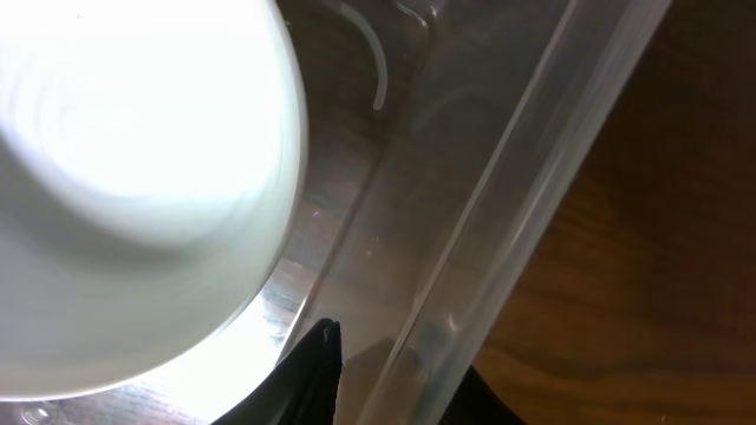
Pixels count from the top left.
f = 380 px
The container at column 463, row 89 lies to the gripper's right.
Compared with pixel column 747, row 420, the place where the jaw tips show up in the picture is higher.
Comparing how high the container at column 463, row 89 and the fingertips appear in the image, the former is higher.
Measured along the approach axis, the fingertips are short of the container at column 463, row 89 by 0.083 m.
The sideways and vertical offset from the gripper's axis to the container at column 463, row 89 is 0.034 m right and 0.053 m up.
